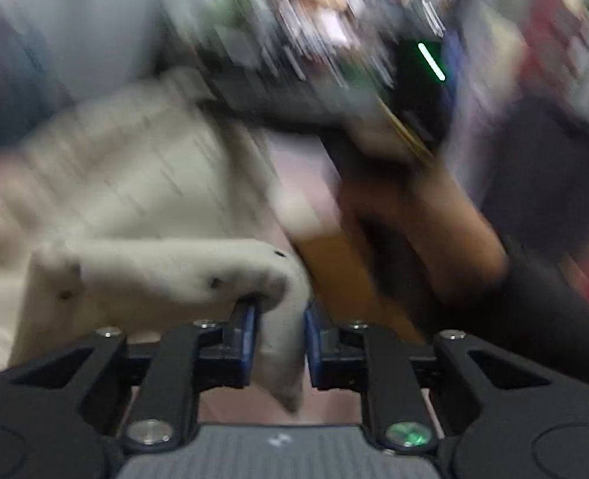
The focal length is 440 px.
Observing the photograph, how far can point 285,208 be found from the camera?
0.69 metres

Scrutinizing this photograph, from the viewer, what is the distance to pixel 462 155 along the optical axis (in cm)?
170.2

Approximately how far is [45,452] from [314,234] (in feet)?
1.86

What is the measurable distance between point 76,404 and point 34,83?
1.27 m

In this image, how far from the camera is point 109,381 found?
8.0 cm

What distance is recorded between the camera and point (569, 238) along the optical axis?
55.39 inches

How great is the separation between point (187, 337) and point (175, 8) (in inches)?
53.76

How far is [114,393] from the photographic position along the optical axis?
82 millimetres

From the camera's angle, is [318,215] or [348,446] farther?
[318,215]

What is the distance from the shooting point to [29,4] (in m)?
1.21

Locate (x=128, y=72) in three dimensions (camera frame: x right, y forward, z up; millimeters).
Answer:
(-628, 1518, 625)

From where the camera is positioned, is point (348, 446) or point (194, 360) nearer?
point (348, 446)

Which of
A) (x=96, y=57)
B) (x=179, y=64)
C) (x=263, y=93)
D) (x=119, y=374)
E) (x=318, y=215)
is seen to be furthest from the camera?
(x=96, y=57)

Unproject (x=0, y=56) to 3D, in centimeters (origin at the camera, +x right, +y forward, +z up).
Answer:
(-73.6, 86.4, 44.4)

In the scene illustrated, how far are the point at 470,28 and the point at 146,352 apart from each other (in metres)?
2.32

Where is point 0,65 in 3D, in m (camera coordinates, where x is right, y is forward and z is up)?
(-0.717, 0.848, 0.411)

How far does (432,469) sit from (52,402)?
6.1 cm

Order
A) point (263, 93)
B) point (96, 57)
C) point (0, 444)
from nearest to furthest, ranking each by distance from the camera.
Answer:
point (0, 444)
point (263, 93)
point (96, 57)

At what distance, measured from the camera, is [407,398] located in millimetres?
74

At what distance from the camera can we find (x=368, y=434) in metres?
0.07

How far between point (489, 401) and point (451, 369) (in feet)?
0.05

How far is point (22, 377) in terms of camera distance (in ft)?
0.24

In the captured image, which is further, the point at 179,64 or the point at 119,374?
the point at 179,64
